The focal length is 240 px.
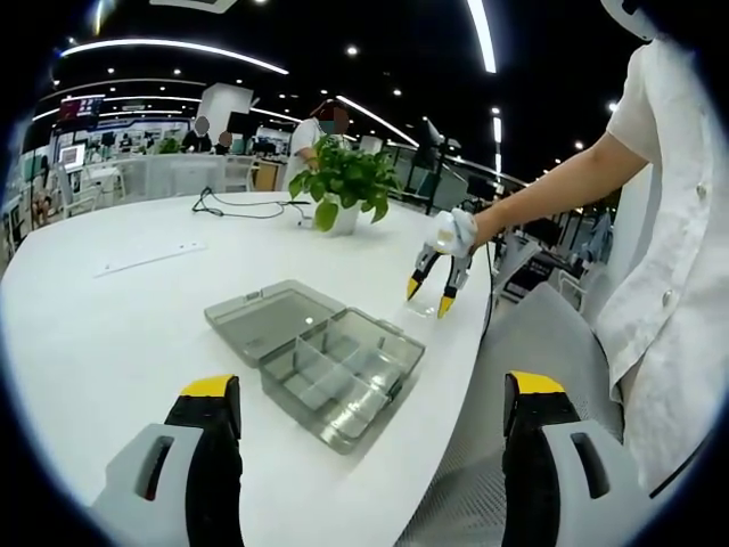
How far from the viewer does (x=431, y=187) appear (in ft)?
6.819

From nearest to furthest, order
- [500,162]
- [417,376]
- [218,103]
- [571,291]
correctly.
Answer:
1. [417,376]
2. [571,291]
3. [218,103]
4. [500,162]

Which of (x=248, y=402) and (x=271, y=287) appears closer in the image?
(x=248, y=402)

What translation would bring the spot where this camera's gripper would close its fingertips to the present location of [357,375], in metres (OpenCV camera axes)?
(-0.019, 0.065, 0.153)

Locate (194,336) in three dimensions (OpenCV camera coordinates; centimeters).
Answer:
(-22.2, 8.1, 23.5)

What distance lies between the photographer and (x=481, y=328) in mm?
446

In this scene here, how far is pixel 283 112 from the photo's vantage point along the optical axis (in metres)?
4.343

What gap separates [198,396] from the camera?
0.066 metres

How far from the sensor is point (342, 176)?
656mm

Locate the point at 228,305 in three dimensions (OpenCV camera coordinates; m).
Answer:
(-0.183, 0.043, 0.270)

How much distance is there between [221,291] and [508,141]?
543.8 centimetres

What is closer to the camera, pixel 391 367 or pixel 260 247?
pixel 391 367

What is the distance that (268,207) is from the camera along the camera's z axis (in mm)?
878

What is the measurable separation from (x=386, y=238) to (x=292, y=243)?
38.9 cm

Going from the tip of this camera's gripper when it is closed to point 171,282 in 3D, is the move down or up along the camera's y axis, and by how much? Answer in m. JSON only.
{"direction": "up", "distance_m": 0.042}

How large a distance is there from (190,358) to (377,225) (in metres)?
0.922

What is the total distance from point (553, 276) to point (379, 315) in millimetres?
2706

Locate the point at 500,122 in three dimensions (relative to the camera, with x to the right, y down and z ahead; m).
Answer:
(2.463, -2.829, 3.383)

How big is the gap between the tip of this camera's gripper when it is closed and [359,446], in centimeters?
12.7

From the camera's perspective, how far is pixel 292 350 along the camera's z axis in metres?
0.239

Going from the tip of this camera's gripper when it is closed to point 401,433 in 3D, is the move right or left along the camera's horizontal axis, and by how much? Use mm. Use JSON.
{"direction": "right", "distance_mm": 29}

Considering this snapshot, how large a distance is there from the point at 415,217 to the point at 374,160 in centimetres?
97.6

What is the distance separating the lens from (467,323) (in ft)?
1.485

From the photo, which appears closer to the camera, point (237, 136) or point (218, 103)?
point (237, 136)

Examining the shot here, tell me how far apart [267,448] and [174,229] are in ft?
1.996

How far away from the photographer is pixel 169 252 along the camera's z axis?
379 mm

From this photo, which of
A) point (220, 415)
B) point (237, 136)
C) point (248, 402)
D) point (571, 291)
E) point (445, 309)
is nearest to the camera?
point (220, 415)
